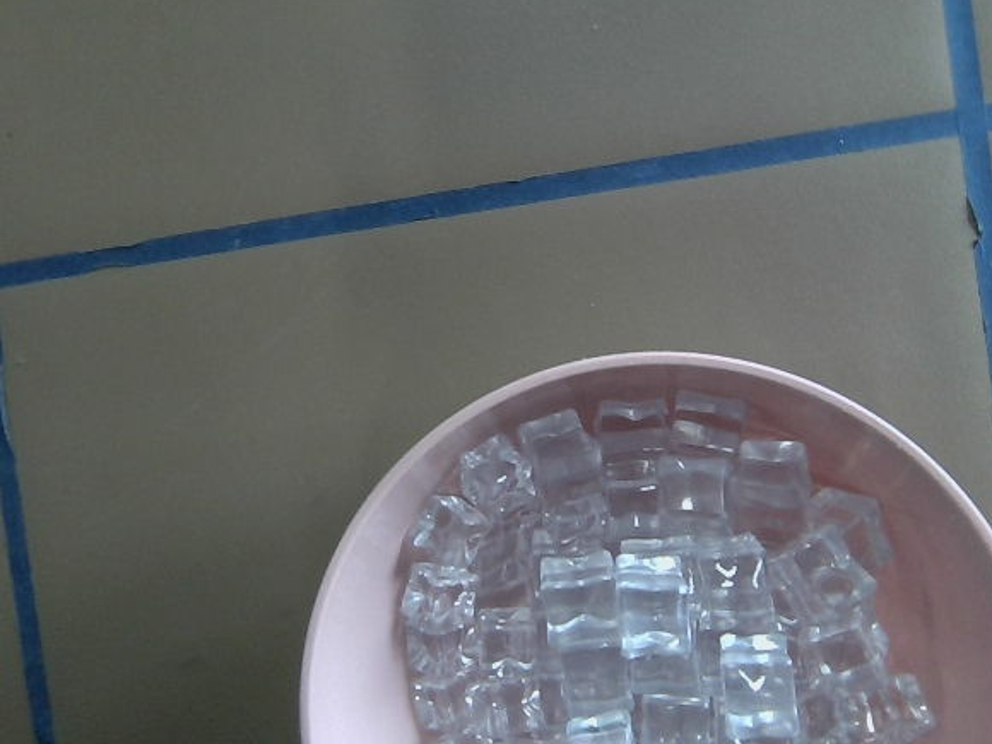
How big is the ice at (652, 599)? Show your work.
Physical size ≈ 3.3 cm
Edge pixels: (649, 554), (657, 654)
Size in the image = sqrt((657 - 649)^2 + (654 - 554)^2) = 100 px
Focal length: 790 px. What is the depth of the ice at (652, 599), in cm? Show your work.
Depth = focal length * physical size / size in the image = 790 * 3.3 / 100 = 26.1 cm
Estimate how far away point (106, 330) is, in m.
0.332
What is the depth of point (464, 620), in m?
0.269
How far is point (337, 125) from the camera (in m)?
0.320
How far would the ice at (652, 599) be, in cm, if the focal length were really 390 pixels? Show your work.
Depth = focal length * physical size / size in the image = 390 * 3.3 / 100 = 12.9 cm
